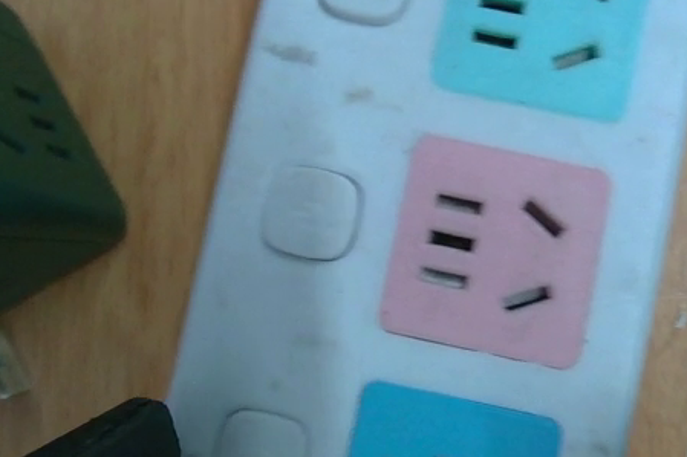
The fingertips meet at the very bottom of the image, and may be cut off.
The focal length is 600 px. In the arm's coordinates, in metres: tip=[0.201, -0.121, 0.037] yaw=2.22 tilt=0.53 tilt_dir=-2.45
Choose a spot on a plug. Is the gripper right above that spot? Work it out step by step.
Plug: at (34, 208)
Spot straight below the gripper: (434, 430)
Gap right in the picture ≈ -0.066 m
Gap up in the picture ≈ 0.035 m
Picture right, in the arm's axes = (cos(yaw), sin(yaw)) = (cos(2.22), sin(2.22)) = (-0.605, 0.797)
Picture up, in the arm's axes = (-sin(yaw), cos(yaw)) = (-0.797, -0.605)
Move = gap right · picture right + gap up · picture up = -0.066 · (-0.605, 0.797) + 0.035 · (-0.797, -0.605) = (0.012, -0.074) m
Goal = tip + move = (0.201, -0.121) + (0.012, -0.074) = (0.213, -0.195) m
Length of the move = √(0.012² + (-0.074)²) = 0.075 m
Lined up (within 0.02 m)? 0.075 ≥ 0.02, so no
